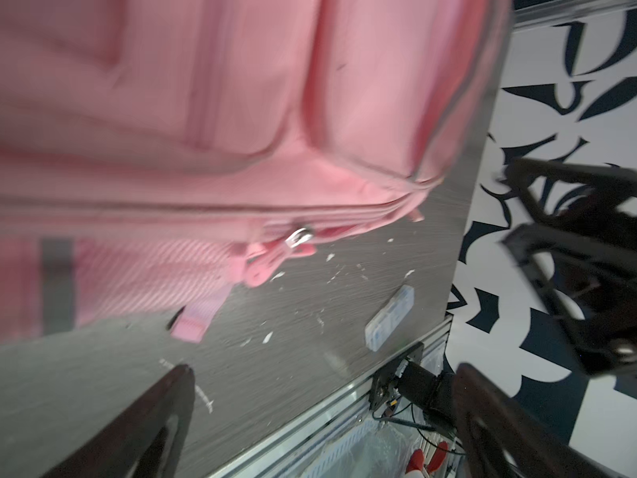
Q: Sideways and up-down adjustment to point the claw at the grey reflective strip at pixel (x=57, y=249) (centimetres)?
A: left by 9.7 centimeters; up by 3.7 centimeters
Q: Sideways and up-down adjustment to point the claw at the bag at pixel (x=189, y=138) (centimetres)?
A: left by 4.6 centimeters; up by 7.2 centimeters
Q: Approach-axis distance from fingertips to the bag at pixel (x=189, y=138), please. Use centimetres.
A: 3.9 centimeters
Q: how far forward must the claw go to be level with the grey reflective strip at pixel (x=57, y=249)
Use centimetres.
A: 2.5 centimeters
